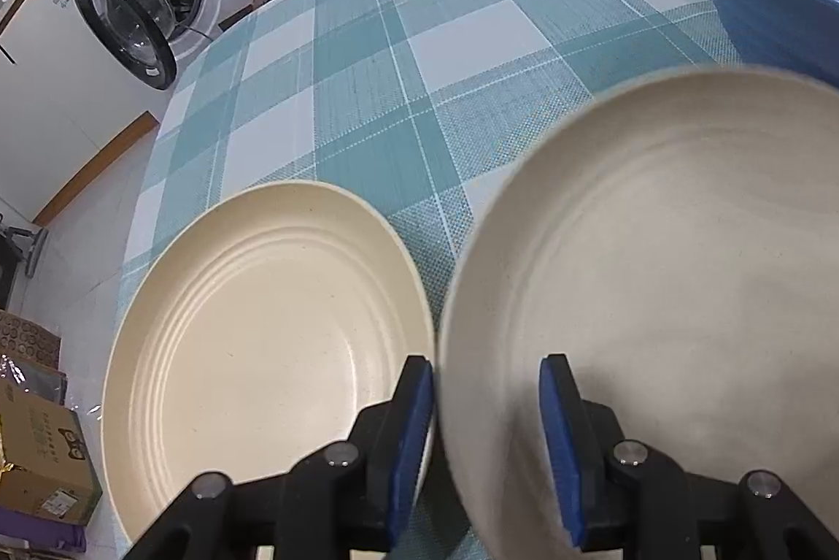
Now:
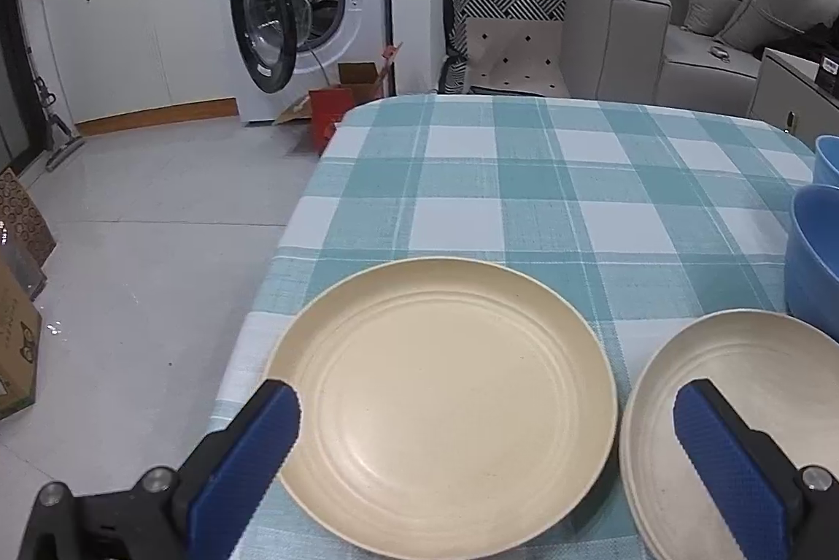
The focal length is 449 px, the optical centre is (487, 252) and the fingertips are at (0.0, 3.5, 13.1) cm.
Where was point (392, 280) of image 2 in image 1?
[184, 259]
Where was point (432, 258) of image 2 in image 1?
[218, 205]
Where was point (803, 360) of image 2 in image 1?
[796, 135]
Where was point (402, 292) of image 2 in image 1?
[199, 267]
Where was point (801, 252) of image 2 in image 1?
out of view
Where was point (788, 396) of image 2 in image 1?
[786, 206]
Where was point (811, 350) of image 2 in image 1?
[807, 119]
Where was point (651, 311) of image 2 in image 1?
[520, 144]
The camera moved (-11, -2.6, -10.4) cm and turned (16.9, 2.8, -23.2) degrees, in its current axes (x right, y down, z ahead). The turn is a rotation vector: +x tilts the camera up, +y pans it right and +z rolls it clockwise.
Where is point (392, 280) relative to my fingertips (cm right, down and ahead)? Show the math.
Same point in image 1: (184, 259)
Lens distortion: too large to triangulate
Depth ≈ 30.1 cm
Right of the camera = (x - centre x) · depth / focal length = (392 - 487) · 30.1 / 449 = -6.4 cm
Down from the camera = (y - centre y) · depth / focal length = (280 - 252) · 30.1 / 449 = 1.9 cm
Offset = (right, down, depth) - fingertips = (-6.4, 1.9, 30.1) - (0.0, 3.5, 13.1) = (-6.4, -1.6, 17.0) cm
If I closed now, would that point be between the fingertips? no
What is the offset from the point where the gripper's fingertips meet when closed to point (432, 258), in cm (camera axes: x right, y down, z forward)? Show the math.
Same point in image 1: (218, 205)
Lens distortion: too large to triangulate
Depth ≈ 30.7 cm
Right of the camera = (x - centre x) · depth / focal length = (432 - 487) · 30.7 / 449 = -3.8 cm
Down from the camera = (y - centre y) · depth / focal length = (258 - 252) · 30.7 / 449 = 0.4 cm
Offset = (right, down, depth) - fingertips = (-3.8, 0.4, 30.7) - (0.0, 3.5, 13.1) = (-3.8, -3.1, 17.6) cm
If I closed now, would that point be between the fingertips? no
